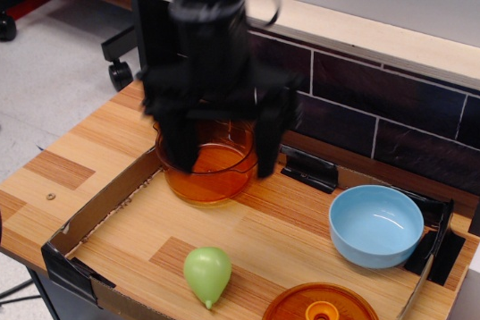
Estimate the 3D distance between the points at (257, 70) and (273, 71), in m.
0.009
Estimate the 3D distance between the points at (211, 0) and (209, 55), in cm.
3.2
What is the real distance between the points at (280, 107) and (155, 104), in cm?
7.6
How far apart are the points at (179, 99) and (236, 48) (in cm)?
5.5
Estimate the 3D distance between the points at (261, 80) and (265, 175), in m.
0.06
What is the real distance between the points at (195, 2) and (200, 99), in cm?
7.0
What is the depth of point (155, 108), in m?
0.33
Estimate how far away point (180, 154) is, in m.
0.35
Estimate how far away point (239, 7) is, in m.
0.28
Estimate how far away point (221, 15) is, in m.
0.28
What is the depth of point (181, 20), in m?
0.28
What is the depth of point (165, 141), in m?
0.34
